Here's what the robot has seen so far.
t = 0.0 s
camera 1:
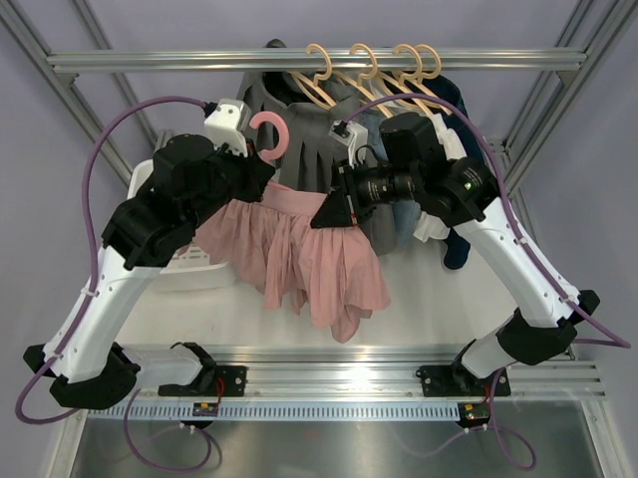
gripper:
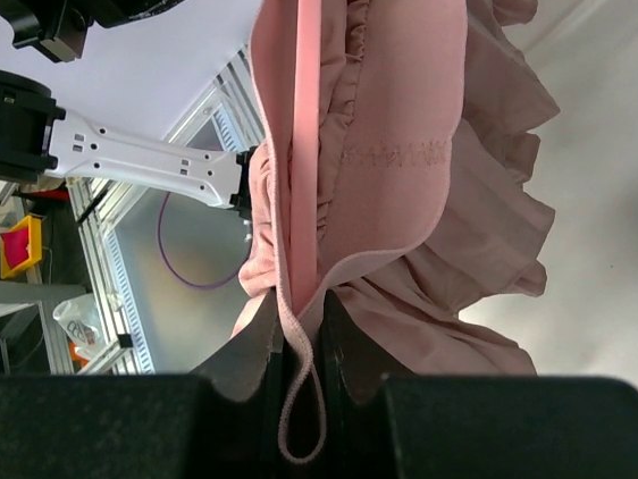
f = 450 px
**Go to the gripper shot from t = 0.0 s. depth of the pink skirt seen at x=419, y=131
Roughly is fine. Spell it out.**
six inches

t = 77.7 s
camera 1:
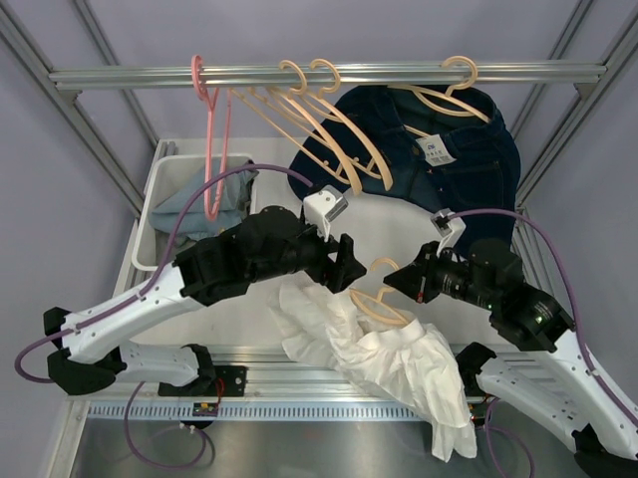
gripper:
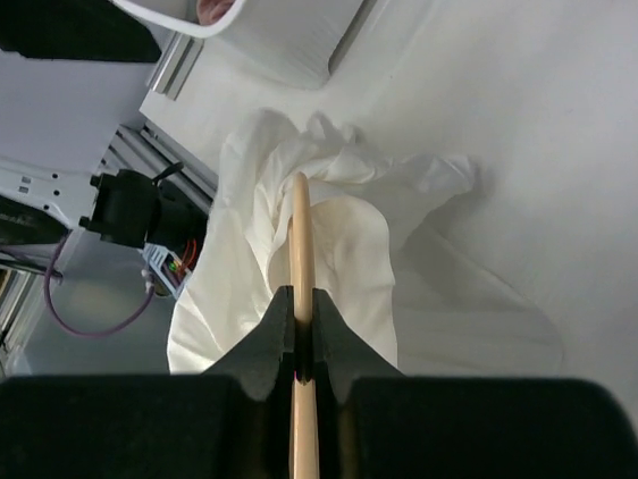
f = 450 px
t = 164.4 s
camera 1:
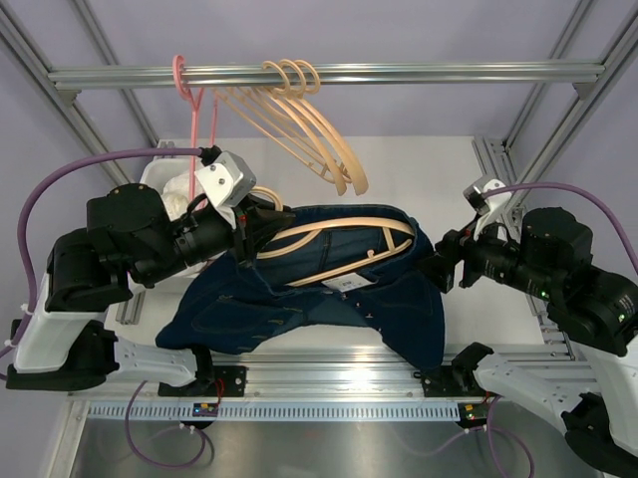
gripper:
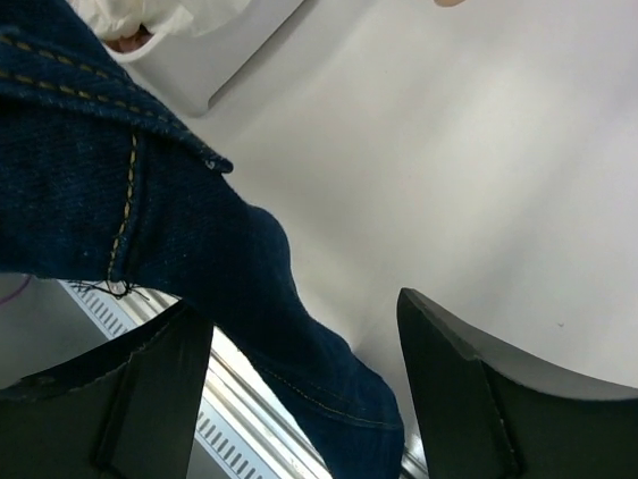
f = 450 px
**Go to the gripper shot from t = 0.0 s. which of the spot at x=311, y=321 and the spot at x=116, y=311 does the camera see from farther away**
the spot at x=116, y=311

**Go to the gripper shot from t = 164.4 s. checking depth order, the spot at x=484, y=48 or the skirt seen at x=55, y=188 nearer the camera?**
the skirt seen at x=55, y=188

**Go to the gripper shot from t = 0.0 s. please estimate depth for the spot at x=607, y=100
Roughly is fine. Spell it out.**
eighteen inches

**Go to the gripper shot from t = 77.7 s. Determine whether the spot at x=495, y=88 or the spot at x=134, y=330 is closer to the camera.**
the spot at x=495, y=88

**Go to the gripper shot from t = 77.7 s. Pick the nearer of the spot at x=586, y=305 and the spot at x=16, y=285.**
the spot at x=586, y=305

